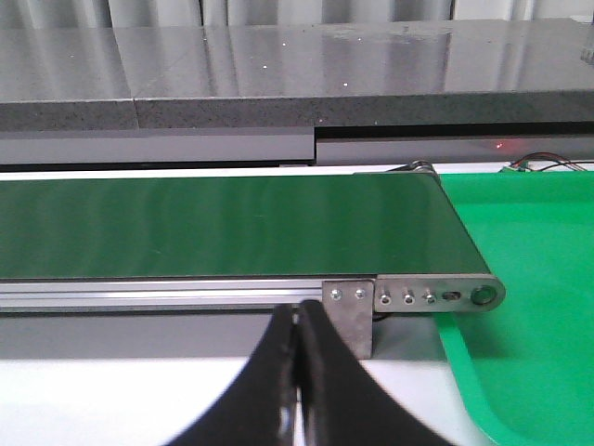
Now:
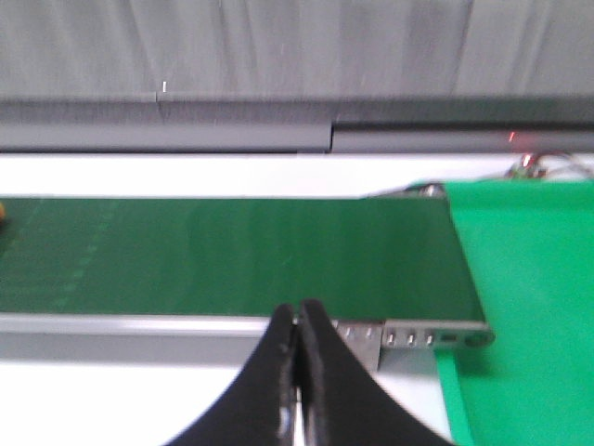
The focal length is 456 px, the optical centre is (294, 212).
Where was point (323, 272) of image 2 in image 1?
[305, 236]
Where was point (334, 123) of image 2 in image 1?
[317, 129]
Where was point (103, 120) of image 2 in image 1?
[77, 128]
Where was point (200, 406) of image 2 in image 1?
[158, 396]
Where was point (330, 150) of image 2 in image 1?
[315, 162]
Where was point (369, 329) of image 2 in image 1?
[359, 287]
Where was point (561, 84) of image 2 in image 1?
[544, 84]
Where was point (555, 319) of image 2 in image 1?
[570, 297]
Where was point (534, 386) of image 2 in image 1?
[557, 363]
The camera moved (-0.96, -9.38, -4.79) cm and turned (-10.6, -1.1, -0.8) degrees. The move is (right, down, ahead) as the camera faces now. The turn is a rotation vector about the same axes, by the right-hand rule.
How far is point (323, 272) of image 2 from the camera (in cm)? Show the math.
Same point in image 1: (305, 236)
Lens distortion: small
Corrected for the turn = (305, 236) rotated by (10.6, 1.1, 0.8) degrees = (314, 151)
Disparity in y = 151 - 272 = -121 px
Pixels from centre = 151 - 212 = -61 px
Depth = (focal length · move down - pixels from centre · move ahead) / disparity = (456 · (-9.38) - (-61) · (-4.79)) / (-121) = (-4277.28 - 292.19) / (-121) = -4569.47 / (-121) = 37.8 cm
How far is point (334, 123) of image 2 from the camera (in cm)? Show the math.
Same point in image 1: (317, 129)
Lens distortion: small
Corrected for the turn = (317, 129) rotated by (10.6, 1.1, 0.8) degrees = (329, 38)
Disparity in y = 38 - 123 = -85 px
Pixels from centre = 38 - 212 = -174 px
Depth = (focal length · move down - pixels from centre · move ahead) / disparity = (456 · (-9.38) - (-174) · (-4.79)) / (-85) = (-4277.28 - 833.46) / (-85) = -5110.74 / (-85) = 60.1 cm
